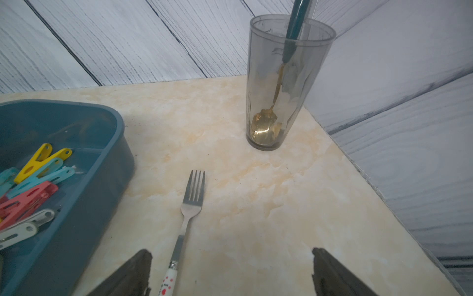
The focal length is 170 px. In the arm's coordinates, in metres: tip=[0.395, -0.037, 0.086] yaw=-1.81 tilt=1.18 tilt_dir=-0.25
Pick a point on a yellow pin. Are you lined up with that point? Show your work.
Yellow pin: at (41, 161)
Spot straight below the gripper: (231, 271)
Gap right in the picture: about -0.241 m
Gap up in the picture: about 0.103 m
Picture right, in the arm's axes = (cos(yaw), sin(yaw)) = (cos(-1.81), sin(-1.81)) = (-0.237, -0.972)
Picture up, in the arm's axes = (-sin(yaw), cos(yaw)) = (0.972, -0.237)
Move = gap right * picture right + gap up * picture up = -0.241 * (-0.237, -0.972) + 0.103 * (0.972, -0.237) = (0.157, 0.210) m
Target = tip + move = (0.395, -0.037) + (0.157, 0.210) = (0.552, 0.173) m
Length of the move = sqrt(0.157^2 + 0.210^2) = 0.262 m
Lined up (within 0.02 m)? 0.262 >= 0.02, so no
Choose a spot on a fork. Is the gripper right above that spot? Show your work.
Fork: at (192, 204)
Spot straight below the gripper: (231, 271)
Gap right in the picture: about -0.046 m
Gap up in the picture: about 0.059 m
Picture right, in the arm's axes = (cos(yaw), sin(yaw)) = (cos(-1.81), sin(-1.81)) = (-0.237, -0.972)
Picture up, in the arm's axes = (-sin(yaw), cos(yaw)) = (0.972, -0.237)
Move = gap right * picture right + gap up * picture up = -0.046 * (-0.237, -0.972) + 0.059 * (0.972, -0.237) = (0.068, 0.031) m
Target = tip + move = (0.395, -0.037) + (0.068, 0.031) = (0.463, -0.006) m
Length of the move = sqrt(0.068^2 + 0.031^2) = 0.075 m
Lined up (within 0.02 m)? 0.075 >= 0.02, so no
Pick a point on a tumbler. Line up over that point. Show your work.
Tumbler: at (281, 89)
Spot straight below the gripper: (231, 271)
Gap right in the picture: about 0.048 m
Gap up in the picture: about 0.137 m
Picture right, in the arm's axes = (cos(yaw), sin(yaw)) = (cos(-1.81), sin(-1.81)) = (-0.237, -0.972)
Picture up, in the arm's axes = (-sin(yaw), cos(yaw)) = (0.972, -0.237)
Move = gap right * picture right + gap up * picture up = 0.048 * (-0.237, -0.972) + 0.137 * (0.972, -0.237) = (0.122, -0.079) m
Target = tip + move = (0.395, -0.037) + (0.122, -0.079) = (0.517, -0.116) m
Length of the move = sqrt(0.122^2 + (-0.079)^2) = 0.145 m
Lined up already (within 0.02 m)? 0.145 >= 0.02, so no
